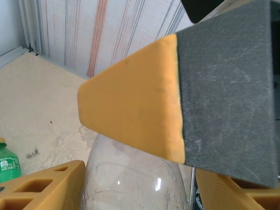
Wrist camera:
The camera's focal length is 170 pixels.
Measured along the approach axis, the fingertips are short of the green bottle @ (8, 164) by 18.3 centimetres.
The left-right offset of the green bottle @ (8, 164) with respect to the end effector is 26.5 centimetres to the left.
